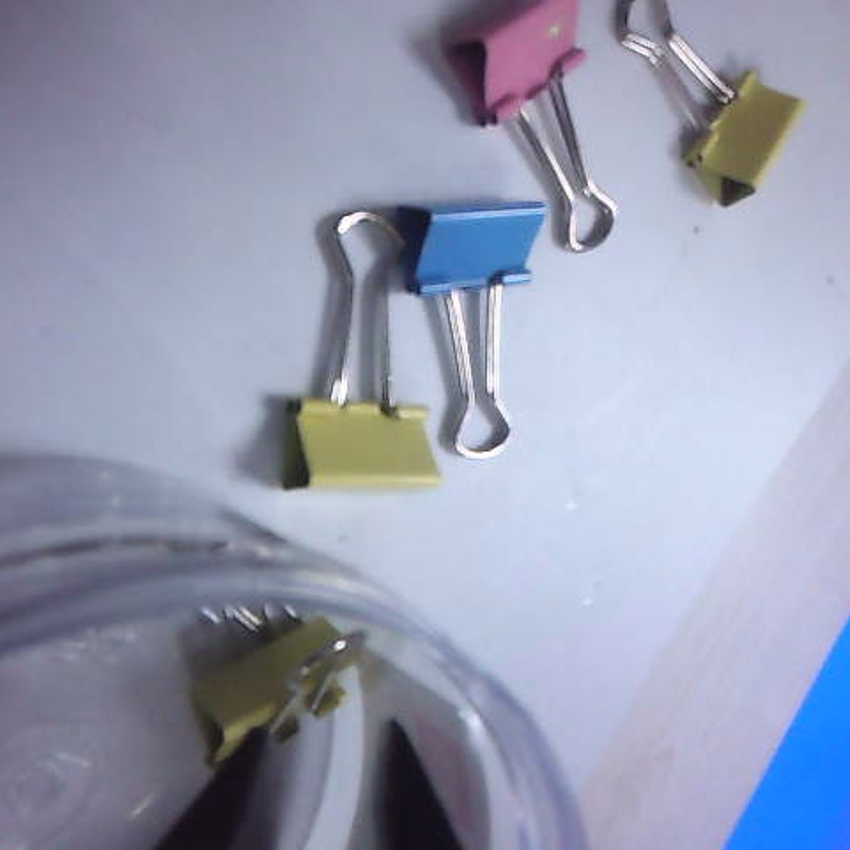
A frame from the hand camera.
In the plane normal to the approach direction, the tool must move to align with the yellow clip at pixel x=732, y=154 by 8 cm right and 5 cm up.
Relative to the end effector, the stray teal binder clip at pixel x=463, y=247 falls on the right.
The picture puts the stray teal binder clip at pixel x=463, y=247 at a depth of 14 cm.
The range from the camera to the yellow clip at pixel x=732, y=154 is 18 cm.
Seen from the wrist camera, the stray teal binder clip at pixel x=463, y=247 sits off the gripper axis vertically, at 4 cm up.
